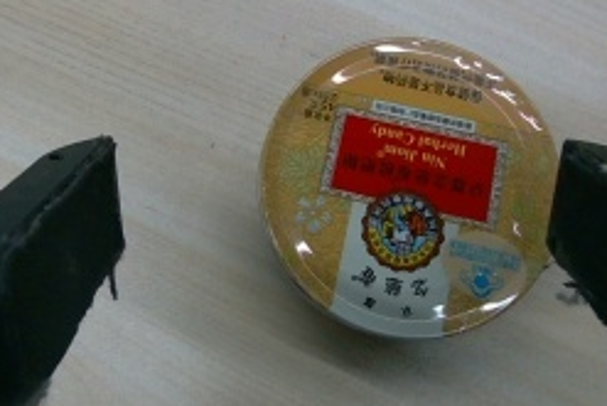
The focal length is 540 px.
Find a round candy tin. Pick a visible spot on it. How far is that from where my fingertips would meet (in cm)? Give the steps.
Where the fingertips would meet: at (330, 173), depth: about 11.2 cm
Round candy tin: at (411, 156), depth: about 11.8 cm
Ahead = object depth - fingertip depth = 11.8 - 11.2 = 0.6 cm
Right of the fingertips: about 1.8 cm
Down from the fingertips: about -0.3 cm
Straight-line distance = sqrt(ahead^2 + right^2 + down^2) = sqrt(0.6^2 + 1.8^2 + (-0.3)^2) = 1.9 cm
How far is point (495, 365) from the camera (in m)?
0.134
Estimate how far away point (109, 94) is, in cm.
15.1
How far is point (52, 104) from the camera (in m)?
0.150
